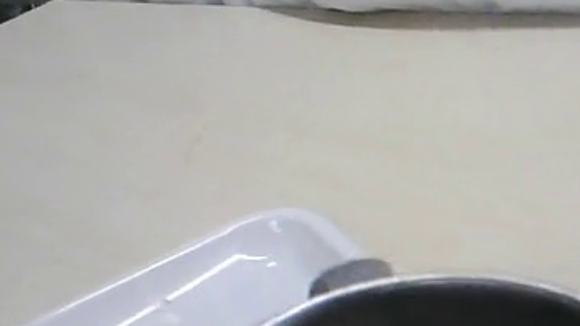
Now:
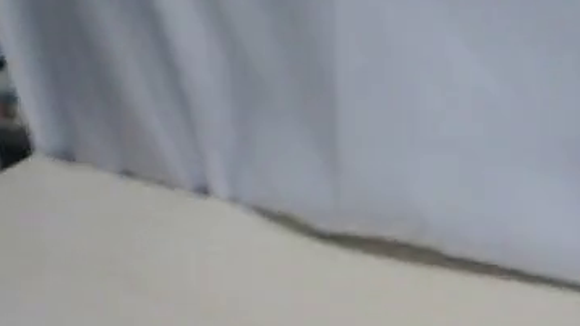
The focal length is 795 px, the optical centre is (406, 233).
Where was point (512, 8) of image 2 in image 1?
out of view
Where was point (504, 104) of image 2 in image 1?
out of view
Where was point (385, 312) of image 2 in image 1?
[408, 80]
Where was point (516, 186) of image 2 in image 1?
out of view
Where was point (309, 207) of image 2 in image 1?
out of view
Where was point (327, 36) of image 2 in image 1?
out of view
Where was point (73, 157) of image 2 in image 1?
out of view
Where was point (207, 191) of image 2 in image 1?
out of view
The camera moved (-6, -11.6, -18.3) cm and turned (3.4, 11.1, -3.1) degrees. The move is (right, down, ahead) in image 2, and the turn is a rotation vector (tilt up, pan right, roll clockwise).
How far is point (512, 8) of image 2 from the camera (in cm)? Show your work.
Match in image 1: out of view, so can't triangulate
Depth by eye ≈ 51.8 cm
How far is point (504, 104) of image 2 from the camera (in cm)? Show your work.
Match in image 1: out of view, so can't triangulate
Depth by eye ≈ 55.1 cm
